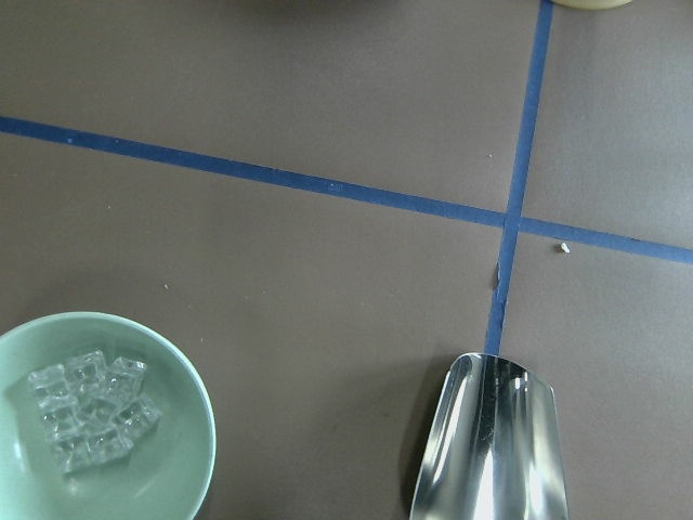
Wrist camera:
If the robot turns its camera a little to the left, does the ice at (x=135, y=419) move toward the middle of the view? yes
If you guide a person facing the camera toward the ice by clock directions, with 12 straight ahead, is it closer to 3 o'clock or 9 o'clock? 3 o'clock
